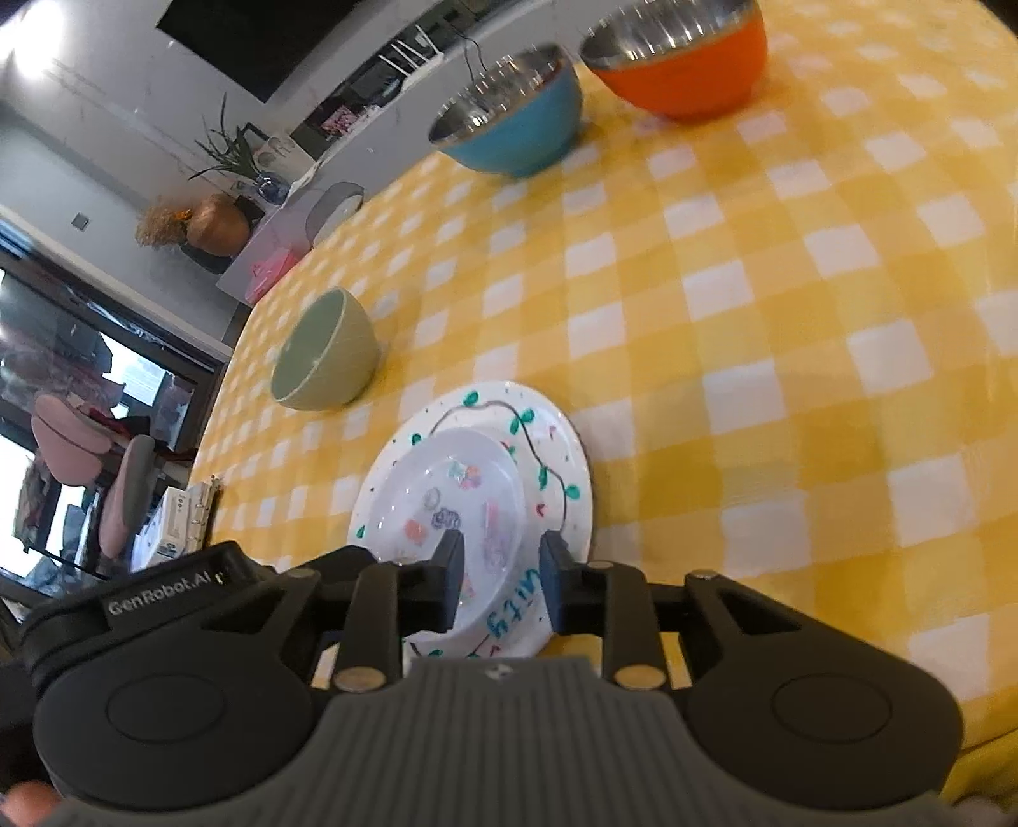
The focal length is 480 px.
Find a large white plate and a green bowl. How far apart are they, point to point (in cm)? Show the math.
Large white plate: pixel (560, 438), depth ≈ 18.9 cm
Green bowl: pixel (324, 355), depth ≈ 28.6 cm
Difference in the image plane ≈ 14.2 cm
Depth difference = 28.6 - 18.9 = 9.7 cm
Total distance = sqrt(difference in the image plane^2 + depth difference^2) = sqrt(14.2^2 + 9.7^2) = 17.2 cm
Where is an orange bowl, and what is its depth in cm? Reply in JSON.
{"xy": [681, 57], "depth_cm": 18.0}
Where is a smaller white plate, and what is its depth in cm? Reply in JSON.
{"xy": [445, 478], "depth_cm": 22.5}
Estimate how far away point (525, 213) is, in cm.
30.7
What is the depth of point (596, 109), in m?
0.318
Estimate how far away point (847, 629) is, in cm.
10.8
